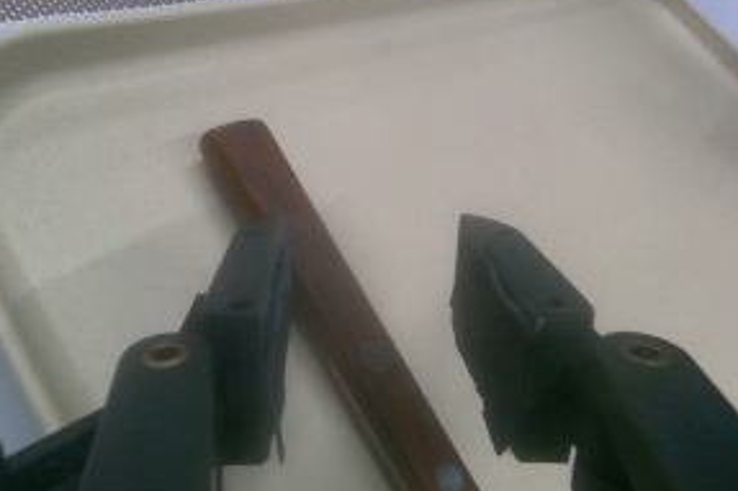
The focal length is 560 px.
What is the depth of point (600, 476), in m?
0.07
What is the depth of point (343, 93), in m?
0.17
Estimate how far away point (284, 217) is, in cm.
12.1
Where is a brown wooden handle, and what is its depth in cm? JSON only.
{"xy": [399, 428], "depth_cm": 10.9}
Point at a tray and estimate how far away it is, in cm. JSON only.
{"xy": [536, 98], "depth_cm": 21.4}
